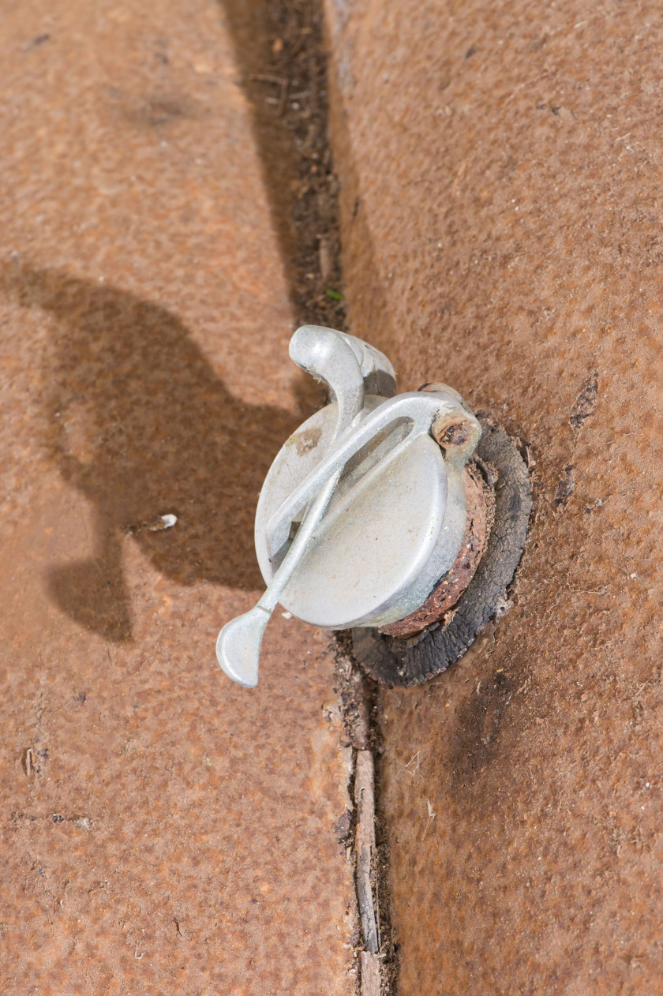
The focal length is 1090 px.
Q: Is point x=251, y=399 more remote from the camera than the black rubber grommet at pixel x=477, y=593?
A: yes
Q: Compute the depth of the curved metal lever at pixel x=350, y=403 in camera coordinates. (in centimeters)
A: 38.4
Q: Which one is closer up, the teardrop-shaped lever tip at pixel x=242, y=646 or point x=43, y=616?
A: teardrop-shaped lever tip at pixel x=242, y=646
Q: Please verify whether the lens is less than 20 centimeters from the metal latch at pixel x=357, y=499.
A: no
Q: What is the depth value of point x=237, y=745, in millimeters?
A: 431
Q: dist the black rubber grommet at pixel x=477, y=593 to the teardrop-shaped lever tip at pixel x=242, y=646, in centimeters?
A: 9.6
